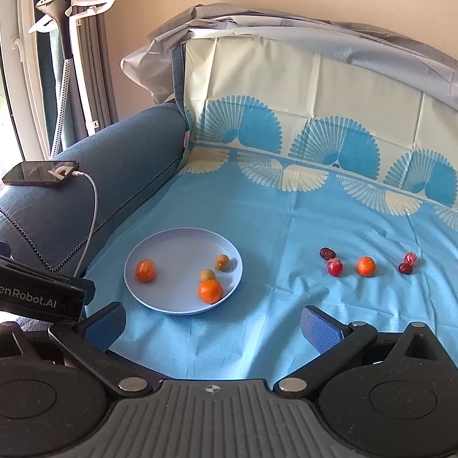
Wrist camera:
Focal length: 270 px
Counting pixel columns from the left edge, does the small orange fruit seen at column 211, row 291 sit in a higher-numbered column than the red fruit seen at column 333, row 265?
[a] no [b] yes
a
Would a person facing the camera see the small orange fruit seen at column 211, row 291 to the right of the red fruit seen at column 333, row 265?
[a] yes [b] no
a
